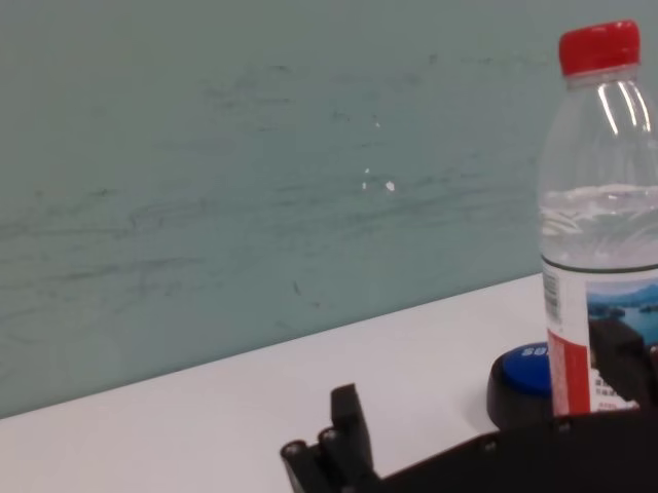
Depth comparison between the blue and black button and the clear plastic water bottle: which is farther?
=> the blue and black button
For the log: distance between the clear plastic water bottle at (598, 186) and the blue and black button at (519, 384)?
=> ~5.8 inches
